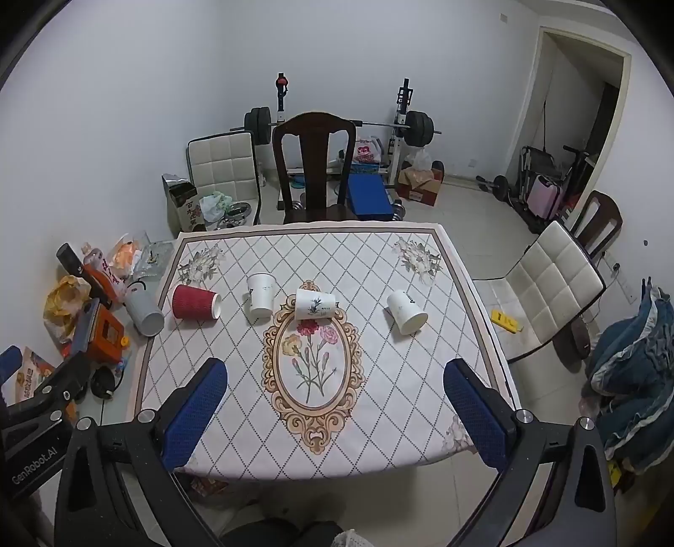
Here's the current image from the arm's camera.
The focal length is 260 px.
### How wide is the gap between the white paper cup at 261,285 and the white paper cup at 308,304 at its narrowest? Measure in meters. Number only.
0.054

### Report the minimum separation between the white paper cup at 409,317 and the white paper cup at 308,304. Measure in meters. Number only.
0.122

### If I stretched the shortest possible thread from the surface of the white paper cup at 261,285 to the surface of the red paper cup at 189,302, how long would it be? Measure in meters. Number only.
0.073

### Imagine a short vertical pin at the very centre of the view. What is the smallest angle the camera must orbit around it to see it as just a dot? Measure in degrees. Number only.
41

